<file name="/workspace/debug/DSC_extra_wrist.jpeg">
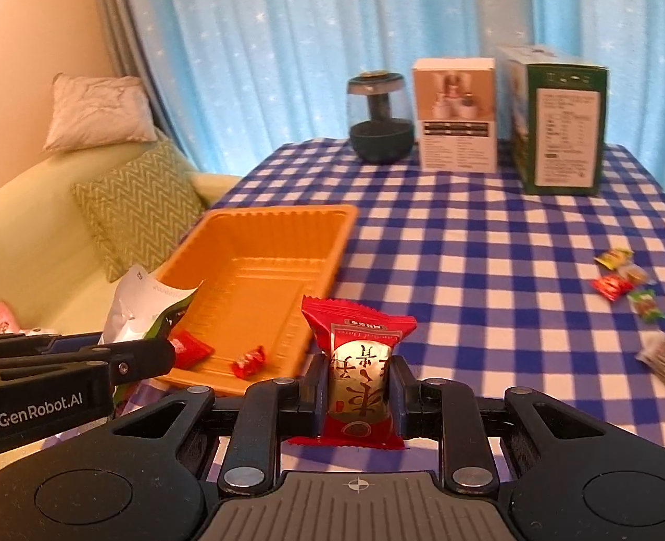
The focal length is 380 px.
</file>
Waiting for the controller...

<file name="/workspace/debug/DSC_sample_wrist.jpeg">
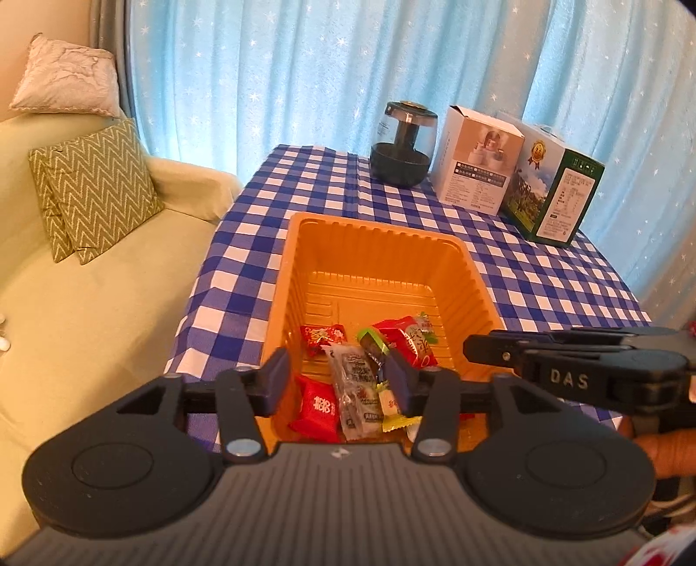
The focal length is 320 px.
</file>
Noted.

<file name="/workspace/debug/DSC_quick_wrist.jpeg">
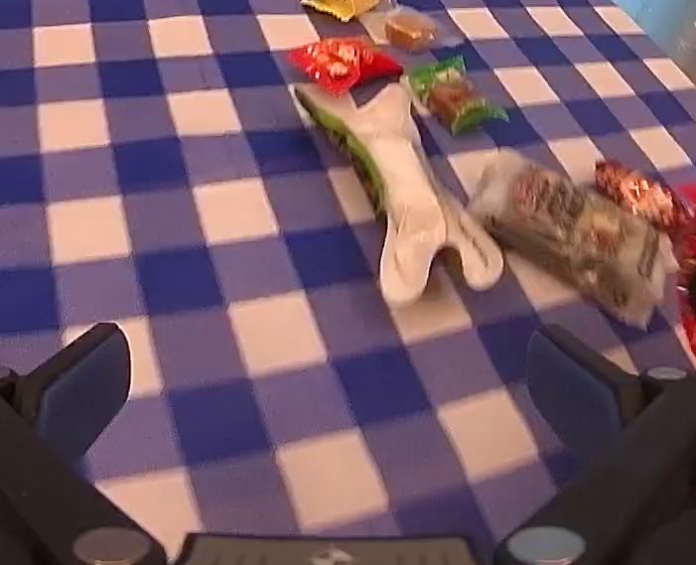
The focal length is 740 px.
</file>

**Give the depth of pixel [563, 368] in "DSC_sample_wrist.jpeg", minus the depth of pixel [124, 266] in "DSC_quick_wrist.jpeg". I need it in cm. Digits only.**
-13.1

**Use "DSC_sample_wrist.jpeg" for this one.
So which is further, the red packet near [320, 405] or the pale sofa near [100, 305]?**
pale sofa

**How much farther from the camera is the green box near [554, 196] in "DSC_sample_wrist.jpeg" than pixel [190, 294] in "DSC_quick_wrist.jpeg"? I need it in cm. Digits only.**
24.6

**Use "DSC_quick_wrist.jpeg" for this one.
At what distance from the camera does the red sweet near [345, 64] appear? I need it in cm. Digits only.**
32.2

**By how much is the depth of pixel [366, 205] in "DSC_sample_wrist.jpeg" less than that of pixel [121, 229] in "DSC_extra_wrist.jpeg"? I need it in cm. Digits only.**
60.6

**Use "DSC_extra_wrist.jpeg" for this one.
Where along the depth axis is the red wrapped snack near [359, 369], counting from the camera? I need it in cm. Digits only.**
13.1

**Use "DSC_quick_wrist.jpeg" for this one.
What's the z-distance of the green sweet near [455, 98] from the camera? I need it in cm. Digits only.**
32.7

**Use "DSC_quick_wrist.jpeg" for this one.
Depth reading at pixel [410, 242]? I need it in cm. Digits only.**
25.6

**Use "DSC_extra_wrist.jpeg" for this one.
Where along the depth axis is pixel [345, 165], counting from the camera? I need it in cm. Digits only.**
73.6

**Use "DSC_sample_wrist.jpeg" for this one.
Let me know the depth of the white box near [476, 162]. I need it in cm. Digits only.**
55.5

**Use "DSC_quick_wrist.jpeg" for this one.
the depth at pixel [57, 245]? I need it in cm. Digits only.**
24.9

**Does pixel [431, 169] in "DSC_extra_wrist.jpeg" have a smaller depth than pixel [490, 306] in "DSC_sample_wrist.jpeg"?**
No.

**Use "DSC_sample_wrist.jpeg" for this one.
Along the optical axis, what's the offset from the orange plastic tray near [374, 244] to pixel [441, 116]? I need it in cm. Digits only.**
41.9

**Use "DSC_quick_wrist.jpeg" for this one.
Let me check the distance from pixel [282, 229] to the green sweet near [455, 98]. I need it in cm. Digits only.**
10.9

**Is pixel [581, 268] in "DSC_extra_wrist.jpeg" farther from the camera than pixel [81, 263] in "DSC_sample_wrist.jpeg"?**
No.

